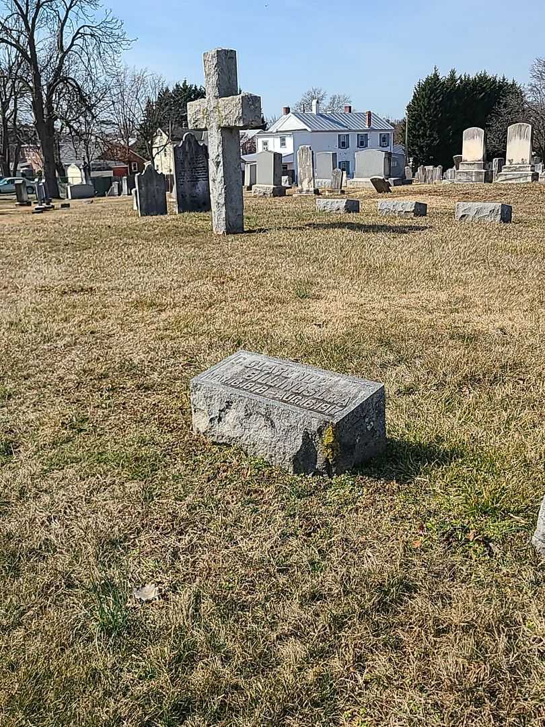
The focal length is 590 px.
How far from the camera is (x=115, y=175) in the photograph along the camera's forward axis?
56.3 meters

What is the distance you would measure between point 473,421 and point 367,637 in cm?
178

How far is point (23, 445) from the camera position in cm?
350

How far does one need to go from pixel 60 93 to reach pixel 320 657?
32.2m

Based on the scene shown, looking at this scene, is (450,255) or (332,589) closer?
(332,589)

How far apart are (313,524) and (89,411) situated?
1.89 metres

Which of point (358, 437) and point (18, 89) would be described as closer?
point (358, 437)

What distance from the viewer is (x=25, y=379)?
14.7ft

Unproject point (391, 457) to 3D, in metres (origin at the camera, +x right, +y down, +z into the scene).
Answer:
(0.64, 0.51, 3.18)

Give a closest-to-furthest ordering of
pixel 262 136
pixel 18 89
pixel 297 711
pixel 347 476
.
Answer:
pixel 297 711
pixel 347 476
pixel 18 89
pixel 262 136

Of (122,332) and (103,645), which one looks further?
(122,332)

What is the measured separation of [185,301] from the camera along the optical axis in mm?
6461

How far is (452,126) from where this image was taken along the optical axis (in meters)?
38.0

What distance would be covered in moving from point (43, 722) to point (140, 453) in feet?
5.35

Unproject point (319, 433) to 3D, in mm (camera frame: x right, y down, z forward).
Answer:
(232, 344, 2883)

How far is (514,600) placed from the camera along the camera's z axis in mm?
2207

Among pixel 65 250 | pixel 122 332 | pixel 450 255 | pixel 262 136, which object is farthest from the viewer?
pixel 262 136

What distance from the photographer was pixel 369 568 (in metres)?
2.40

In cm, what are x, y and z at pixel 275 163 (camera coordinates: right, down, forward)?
(10, -675, 1991)

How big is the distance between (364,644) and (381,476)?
104 cm

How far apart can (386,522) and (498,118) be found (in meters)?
40.8

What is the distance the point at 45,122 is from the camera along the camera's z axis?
2766cm

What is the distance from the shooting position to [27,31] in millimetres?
26312
